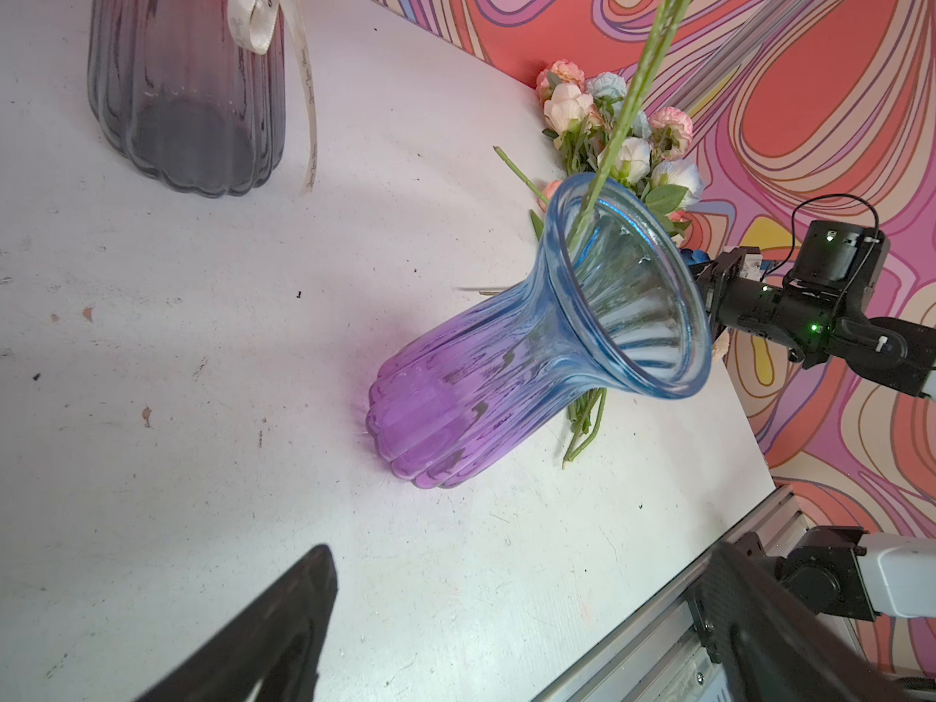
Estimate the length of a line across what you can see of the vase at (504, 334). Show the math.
Real size ≈ 21.4 cm
Edges: (372, 385), (684, 265)
Size in the image = √((684 − 372)² + (385 − 265)²) = 334 px
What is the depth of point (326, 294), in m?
0.311
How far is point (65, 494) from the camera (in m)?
0.193
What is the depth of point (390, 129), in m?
0.423
